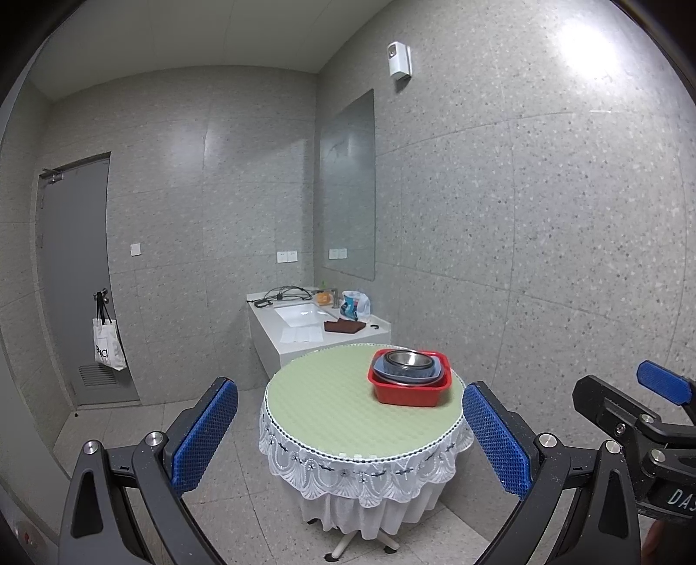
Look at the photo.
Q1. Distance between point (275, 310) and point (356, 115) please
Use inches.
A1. Approx. 55.6 in

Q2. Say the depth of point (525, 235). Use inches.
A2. Approx. 27.2 in

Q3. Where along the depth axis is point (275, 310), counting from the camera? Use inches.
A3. Approx. 70.3 in

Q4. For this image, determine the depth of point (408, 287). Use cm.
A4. Approx. 124.6 cm

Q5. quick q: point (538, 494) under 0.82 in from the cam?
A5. No

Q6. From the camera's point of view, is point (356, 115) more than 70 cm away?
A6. Yes

